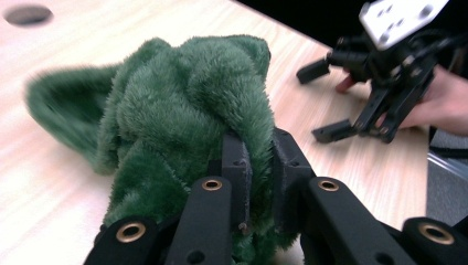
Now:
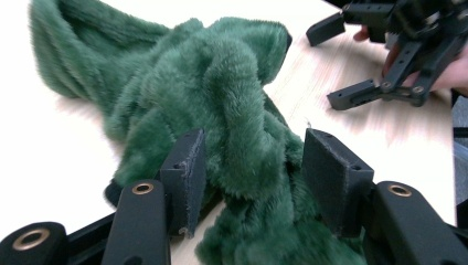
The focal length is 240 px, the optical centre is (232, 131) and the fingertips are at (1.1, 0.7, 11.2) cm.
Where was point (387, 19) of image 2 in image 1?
[363, 66]
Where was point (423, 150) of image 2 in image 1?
[398, 179]
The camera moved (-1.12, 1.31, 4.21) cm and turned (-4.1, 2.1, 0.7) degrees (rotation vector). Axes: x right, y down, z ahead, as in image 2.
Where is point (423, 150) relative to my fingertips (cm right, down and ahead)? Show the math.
Match in image 1: (398, 179)
Lens distortion: small
Without the rotation = (398, 179) rotated by (4.1, -2.1, -0.7) degrees = (384, 159)
Parallax in x = 384 − 423 = -39 px
Pixels from centre = 384 − 232 = 152 px
Depth = (focal length × move right − pixels from centre × move ahead) / parallax = (240 × (-1.12) − 152 × 4.21) / (-39) = (-268.8 − 639.92) / (-39) = -908.72 / (-39) = 23.3 cm
Right of the camera ≈ 18.7 cm
Down from the camera ≈ 1.8 cm
From the fingertips = (right, down, depth) − fingertips = (18.7, 1.8, 23.3) − (1.1, 0.7, 11.2) = (17.6, 1.1, 12.1) cm
Is that point where the fingertips would close? no
